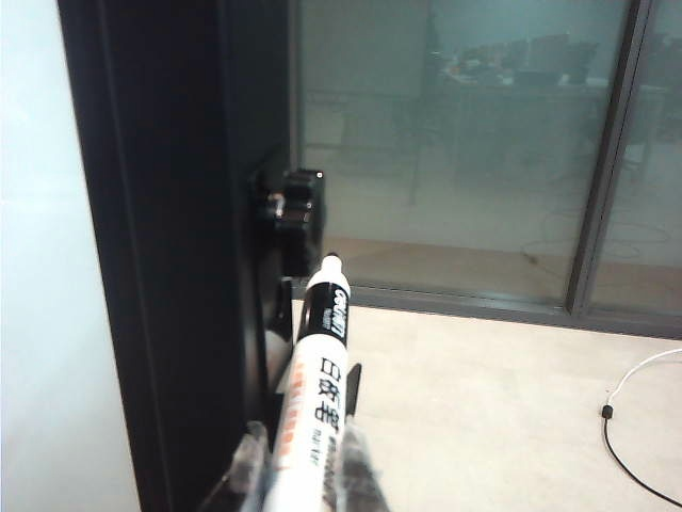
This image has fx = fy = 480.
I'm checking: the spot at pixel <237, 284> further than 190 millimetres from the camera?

No

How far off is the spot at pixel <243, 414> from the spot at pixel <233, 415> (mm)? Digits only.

2

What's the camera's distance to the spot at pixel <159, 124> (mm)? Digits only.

75

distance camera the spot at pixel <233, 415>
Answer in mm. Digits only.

94

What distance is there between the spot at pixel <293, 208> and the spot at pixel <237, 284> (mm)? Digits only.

17

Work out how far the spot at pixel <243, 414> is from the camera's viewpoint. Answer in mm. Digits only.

93

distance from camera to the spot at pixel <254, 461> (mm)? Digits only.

86

